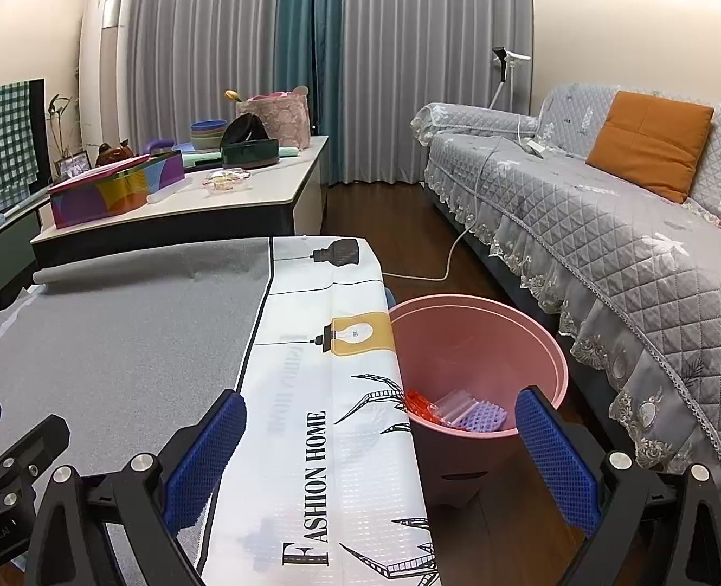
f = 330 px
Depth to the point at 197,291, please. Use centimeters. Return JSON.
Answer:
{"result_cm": 42.5}
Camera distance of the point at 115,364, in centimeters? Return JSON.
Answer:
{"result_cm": 29.8}
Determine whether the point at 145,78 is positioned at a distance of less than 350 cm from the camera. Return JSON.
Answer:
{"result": true}
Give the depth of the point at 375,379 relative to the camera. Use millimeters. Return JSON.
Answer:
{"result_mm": 273}
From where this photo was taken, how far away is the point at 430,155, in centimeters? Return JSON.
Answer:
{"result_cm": 164.3}
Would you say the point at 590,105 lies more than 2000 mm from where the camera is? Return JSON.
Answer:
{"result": false}
